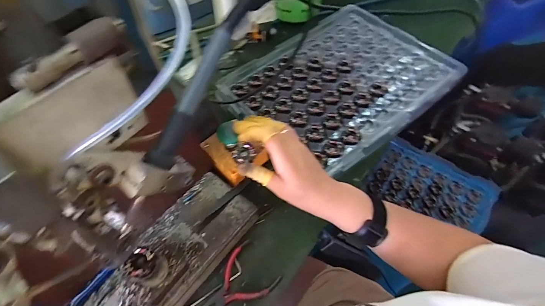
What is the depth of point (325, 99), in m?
0.509
